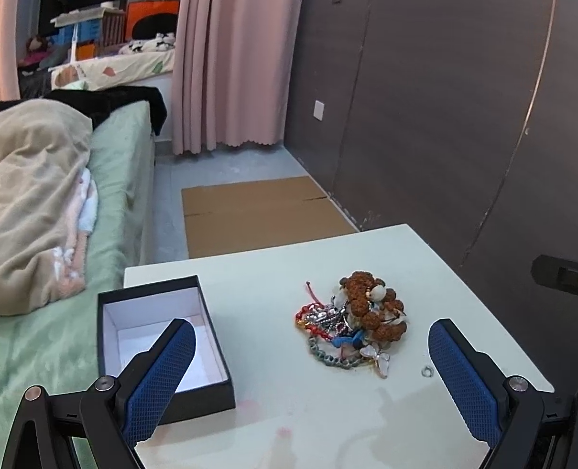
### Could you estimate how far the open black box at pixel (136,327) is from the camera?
The open black box at pixel (136,327) sits about 27.0 centimeters away.

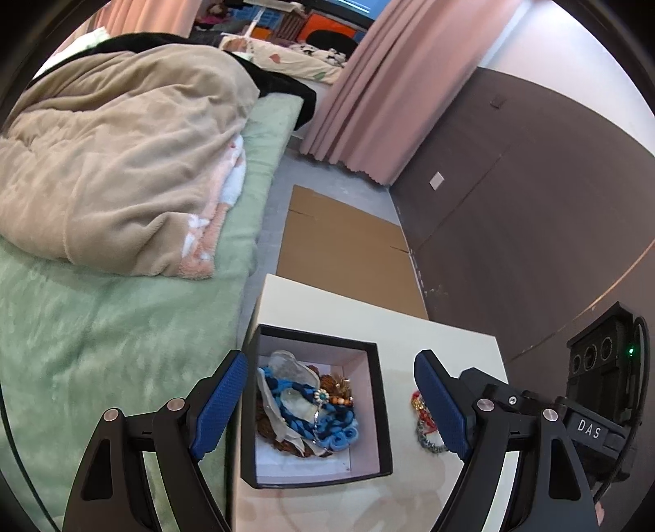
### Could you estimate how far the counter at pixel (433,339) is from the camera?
The counter at pixel (433,339) sits about 34.1 centimeters away.

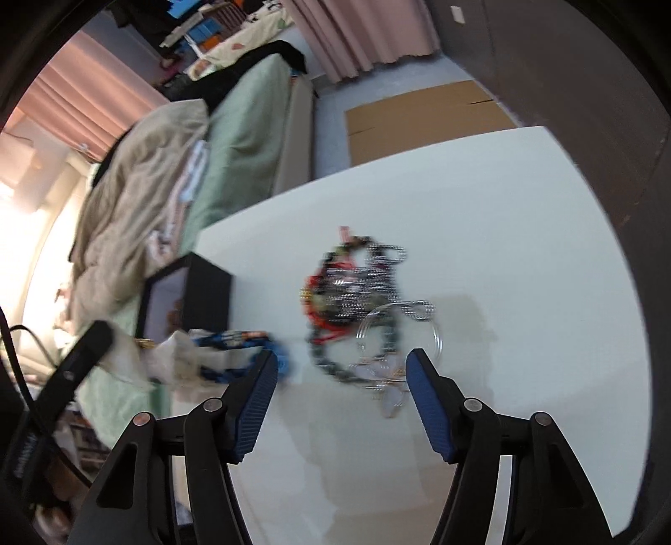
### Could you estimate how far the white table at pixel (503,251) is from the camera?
The white table at pixel (503,251) sits about 15.0 centimeters away.

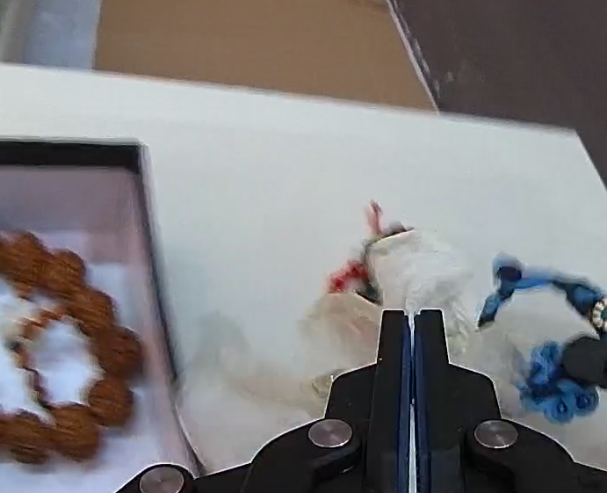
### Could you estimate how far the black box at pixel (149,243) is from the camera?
The black box at pixel (149,243) sits about 16.5 centimeters away.

